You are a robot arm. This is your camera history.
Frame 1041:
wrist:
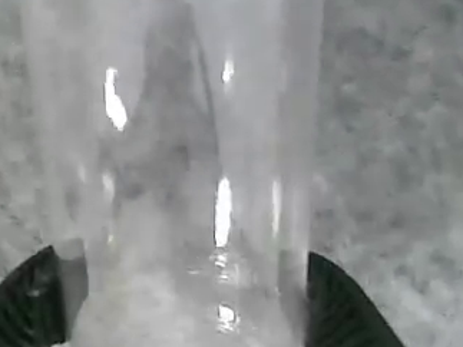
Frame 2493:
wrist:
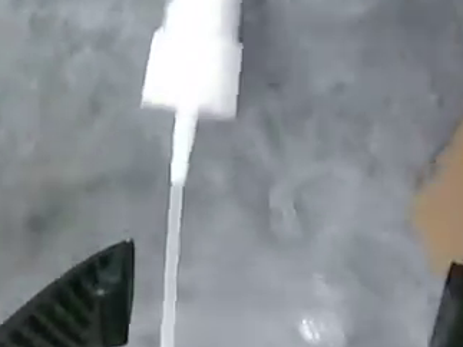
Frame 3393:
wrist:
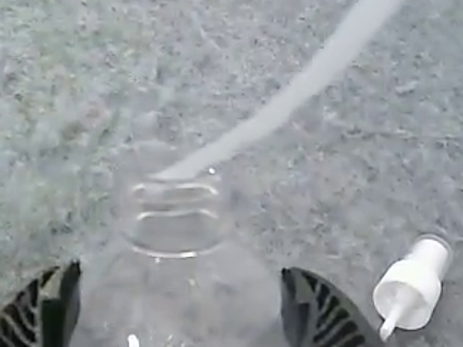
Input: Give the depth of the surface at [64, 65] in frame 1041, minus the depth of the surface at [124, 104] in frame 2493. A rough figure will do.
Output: -64 millimetres
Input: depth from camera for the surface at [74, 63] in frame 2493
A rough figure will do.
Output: 173 millimetres
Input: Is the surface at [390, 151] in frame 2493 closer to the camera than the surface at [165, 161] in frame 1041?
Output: nope
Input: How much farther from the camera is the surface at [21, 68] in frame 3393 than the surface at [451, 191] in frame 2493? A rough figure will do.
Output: 117 millimetres
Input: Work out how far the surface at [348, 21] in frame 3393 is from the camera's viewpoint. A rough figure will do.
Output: 335 millimetres
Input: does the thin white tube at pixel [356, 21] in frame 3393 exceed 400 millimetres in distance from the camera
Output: nope
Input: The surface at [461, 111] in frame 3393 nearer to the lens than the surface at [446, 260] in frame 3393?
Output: nope
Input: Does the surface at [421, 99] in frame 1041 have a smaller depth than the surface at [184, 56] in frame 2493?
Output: yep
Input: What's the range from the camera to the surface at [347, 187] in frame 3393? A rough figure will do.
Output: 287 millimetres
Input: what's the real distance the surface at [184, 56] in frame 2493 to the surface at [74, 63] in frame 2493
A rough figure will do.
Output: 32 millimetres
